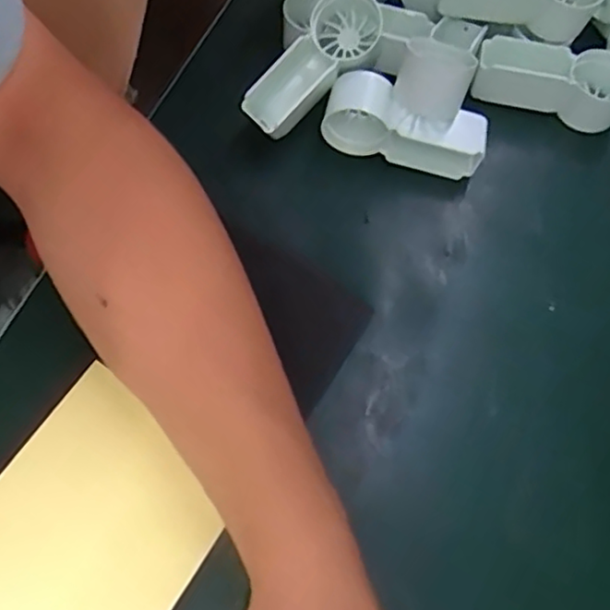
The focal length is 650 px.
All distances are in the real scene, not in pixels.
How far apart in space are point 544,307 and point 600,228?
0.199 feet

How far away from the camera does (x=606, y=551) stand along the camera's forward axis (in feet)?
0.999

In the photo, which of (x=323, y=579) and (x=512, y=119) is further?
(x=512, y=119)

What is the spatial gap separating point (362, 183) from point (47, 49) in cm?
18.6

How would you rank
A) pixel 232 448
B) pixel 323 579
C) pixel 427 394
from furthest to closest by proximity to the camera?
pixel 427 394 > pixel 232 448 > pixel 323 579

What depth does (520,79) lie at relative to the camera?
385 mm

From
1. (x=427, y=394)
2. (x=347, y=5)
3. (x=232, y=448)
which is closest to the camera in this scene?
(x=232, y=448)

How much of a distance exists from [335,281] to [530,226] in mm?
116

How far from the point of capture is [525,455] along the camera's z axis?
12.52 inches

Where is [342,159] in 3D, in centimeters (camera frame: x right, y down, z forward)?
(2.3, -8.9, 38.8)

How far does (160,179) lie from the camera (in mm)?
296

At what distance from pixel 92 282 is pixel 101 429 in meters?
0.085

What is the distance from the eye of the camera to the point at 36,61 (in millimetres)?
280

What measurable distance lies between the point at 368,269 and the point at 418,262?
0.028 m

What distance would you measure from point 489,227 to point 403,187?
0.182 ft

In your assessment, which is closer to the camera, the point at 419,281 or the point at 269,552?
the point at 269,552

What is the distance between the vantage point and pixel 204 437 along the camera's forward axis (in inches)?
10.73

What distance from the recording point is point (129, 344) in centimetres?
28.4

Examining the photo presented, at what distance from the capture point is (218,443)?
26.9 centimetres

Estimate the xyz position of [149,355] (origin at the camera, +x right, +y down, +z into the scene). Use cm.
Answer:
(-6.7, 2.2, 28.0)

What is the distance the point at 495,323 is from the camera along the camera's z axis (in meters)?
0.347

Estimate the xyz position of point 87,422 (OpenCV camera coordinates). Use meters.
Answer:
(-0.109, 0.058, 0.328)

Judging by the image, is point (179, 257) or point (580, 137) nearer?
point (179, 257)
